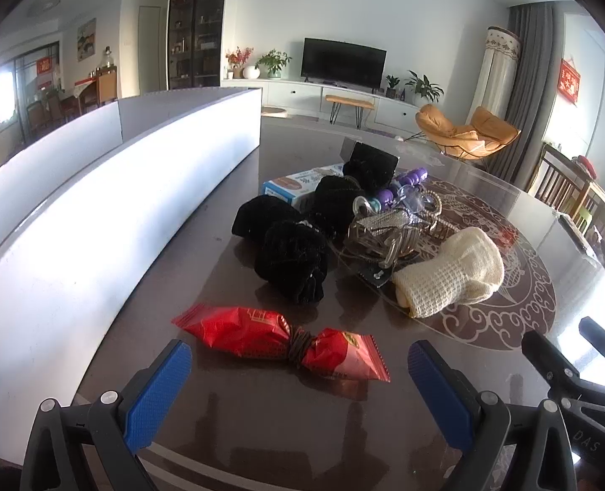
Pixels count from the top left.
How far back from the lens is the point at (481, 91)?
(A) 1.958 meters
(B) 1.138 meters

A

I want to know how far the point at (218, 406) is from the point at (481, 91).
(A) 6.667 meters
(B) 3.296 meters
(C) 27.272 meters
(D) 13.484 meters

B

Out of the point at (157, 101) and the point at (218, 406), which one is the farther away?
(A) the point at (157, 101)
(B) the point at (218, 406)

A

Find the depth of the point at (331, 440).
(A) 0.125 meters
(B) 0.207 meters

A

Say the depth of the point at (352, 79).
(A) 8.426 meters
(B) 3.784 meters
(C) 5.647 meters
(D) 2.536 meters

D

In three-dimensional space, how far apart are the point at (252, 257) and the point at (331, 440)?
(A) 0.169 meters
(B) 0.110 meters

A

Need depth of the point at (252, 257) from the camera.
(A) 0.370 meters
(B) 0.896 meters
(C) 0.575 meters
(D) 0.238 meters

D

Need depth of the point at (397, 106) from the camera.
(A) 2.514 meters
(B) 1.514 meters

A

